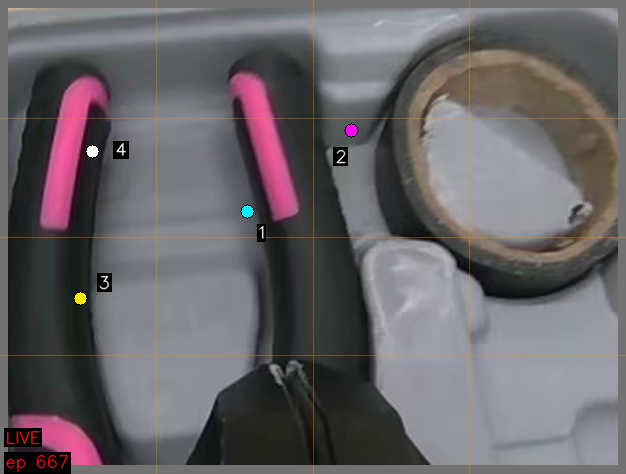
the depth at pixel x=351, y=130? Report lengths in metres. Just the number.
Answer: 0.139
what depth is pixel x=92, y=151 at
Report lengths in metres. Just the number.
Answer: 0.121
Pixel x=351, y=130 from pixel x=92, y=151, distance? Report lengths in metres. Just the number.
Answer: 0.045
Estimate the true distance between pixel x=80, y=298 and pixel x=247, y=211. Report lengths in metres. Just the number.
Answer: 0.033
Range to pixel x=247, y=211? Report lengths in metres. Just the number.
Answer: 0.132
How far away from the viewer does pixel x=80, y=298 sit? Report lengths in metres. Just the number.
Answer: 0.113
